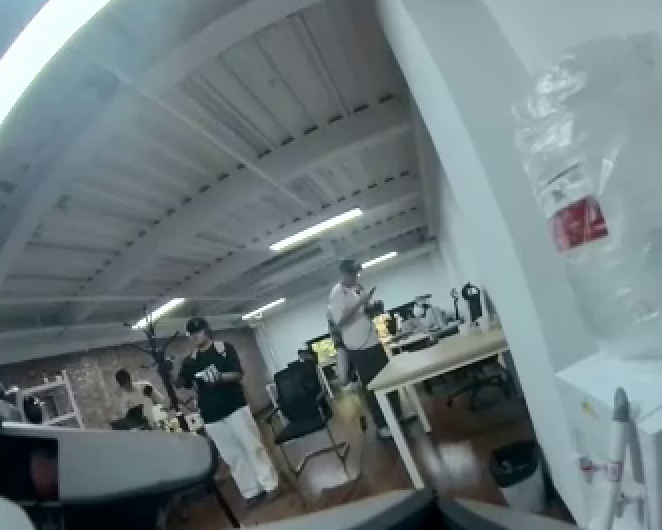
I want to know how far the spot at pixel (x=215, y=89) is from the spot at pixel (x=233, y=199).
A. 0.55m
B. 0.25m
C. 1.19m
C.
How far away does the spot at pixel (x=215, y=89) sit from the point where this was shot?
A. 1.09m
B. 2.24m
B.
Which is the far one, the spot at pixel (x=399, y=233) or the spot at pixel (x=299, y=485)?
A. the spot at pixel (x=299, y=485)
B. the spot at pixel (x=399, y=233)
B.
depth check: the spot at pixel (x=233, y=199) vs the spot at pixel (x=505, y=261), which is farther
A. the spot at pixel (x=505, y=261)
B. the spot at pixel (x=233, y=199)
B.
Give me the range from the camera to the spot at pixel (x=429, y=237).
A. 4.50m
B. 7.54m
A.
